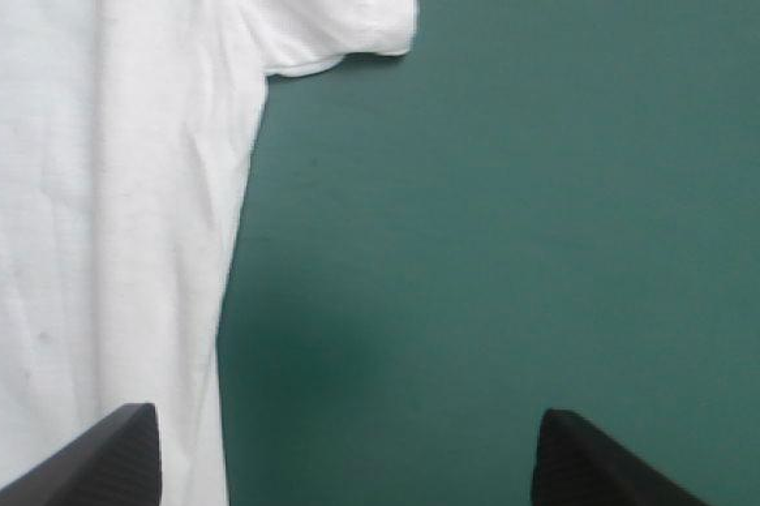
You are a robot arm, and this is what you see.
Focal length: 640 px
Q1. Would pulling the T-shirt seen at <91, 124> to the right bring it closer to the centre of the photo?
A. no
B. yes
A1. B. yes

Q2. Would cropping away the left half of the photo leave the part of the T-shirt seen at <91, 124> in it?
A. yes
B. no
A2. B. no

